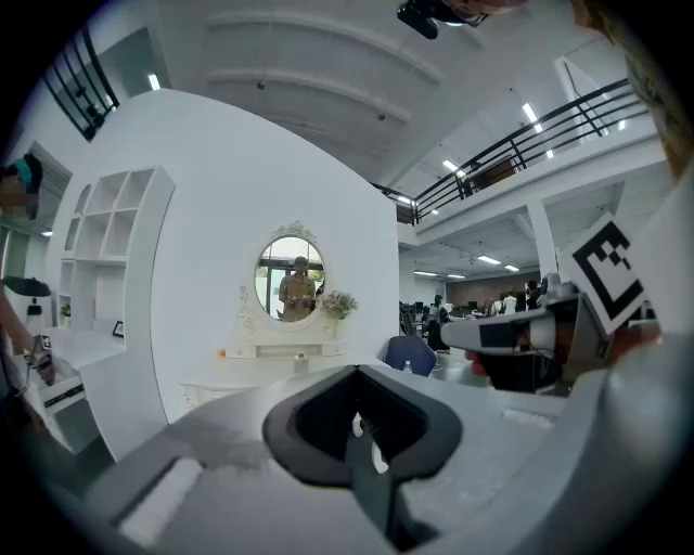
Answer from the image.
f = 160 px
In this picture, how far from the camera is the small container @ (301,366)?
It's roughly 67.6 centimeters from the lens.
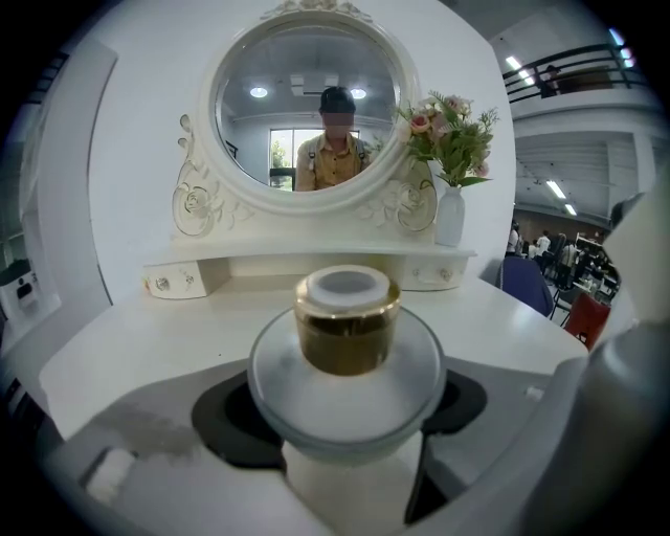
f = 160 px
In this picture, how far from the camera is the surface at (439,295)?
It's roughly 28.4 centimeters from the lens.
